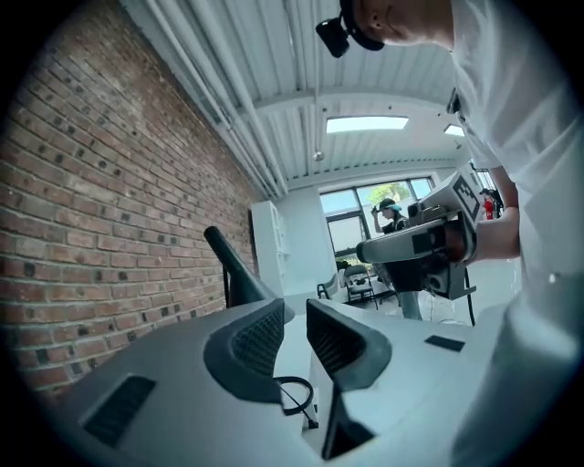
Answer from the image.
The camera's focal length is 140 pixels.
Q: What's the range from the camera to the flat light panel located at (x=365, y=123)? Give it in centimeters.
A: 129.7 cm
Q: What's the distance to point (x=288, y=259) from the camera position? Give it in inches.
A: 109.9 in
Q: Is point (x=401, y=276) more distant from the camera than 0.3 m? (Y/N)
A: N
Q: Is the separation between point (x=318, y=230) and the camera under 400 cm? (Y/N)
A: Y
